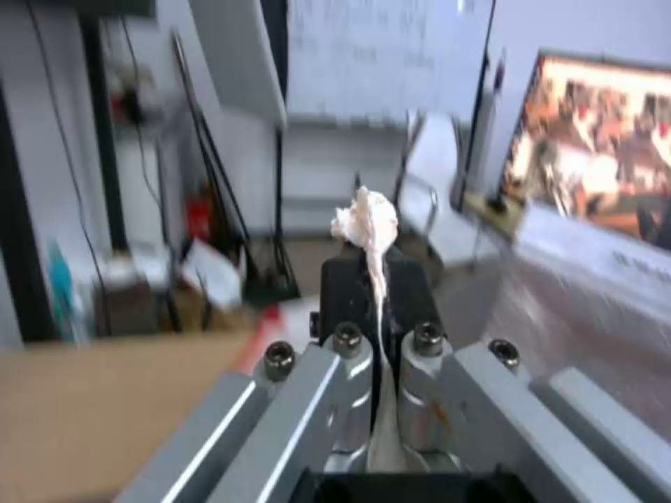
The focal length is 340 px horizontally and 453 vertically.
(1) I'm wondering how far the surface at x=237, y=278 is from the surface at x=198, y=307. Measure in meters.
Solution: Approx. 0.25 metres.
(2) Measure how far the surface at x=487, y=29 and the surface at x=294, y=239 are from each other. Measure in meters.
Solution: Approx. 2.09 metres.
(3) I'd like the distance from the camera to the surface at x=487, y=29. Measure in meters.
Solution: Approx. 2.82 metres.
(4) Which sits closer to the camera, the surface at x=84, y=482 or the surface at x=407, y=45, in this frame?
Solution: The surface at x=84, y=482.
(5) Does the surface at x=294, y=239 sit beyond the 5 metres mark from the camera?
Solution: No.
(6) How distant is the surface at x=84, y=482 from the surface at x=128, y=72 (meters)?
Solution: Approx. 1.78 metres.
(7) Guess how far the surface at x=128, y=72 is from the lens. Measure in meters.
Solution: Approx. 1.74 metres.
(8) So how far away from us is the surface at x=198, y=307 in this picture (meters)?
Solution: Approx. 1.68 metres.
